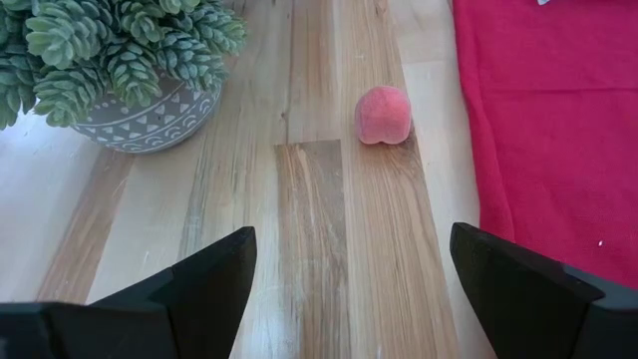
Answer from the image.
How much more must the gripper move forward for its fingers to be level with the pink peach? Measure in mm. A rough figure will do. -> 76 mm.
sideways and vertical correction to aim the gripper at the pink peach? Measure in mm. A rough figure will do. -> Right by 23 mm, then up by 30 mm.
